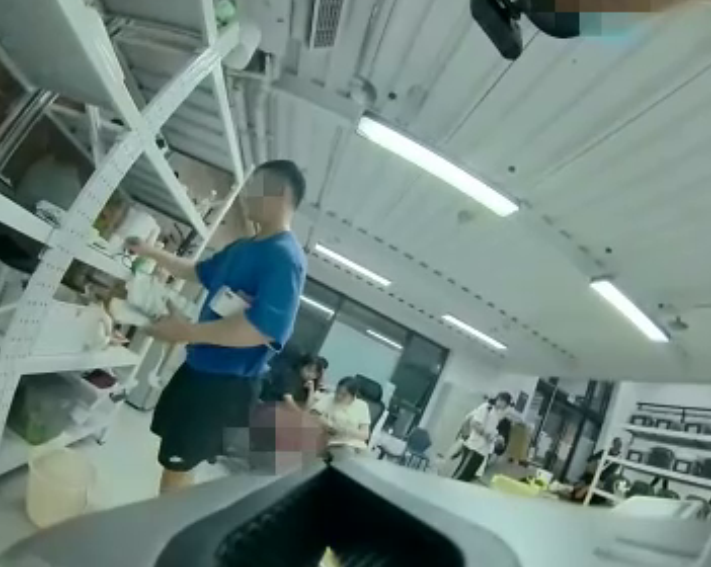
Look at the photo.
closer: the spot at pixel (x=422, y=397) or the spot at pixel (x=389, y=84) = The spot at pixel (x=389, y=84)
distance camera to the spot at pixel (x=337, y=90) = 2.04 m
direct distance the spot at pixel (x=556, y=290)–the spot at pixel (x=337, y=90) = 2.95 m
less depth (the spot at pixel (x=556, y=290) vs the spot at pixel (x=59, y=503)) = The spot at pixel (x=59, y=503)
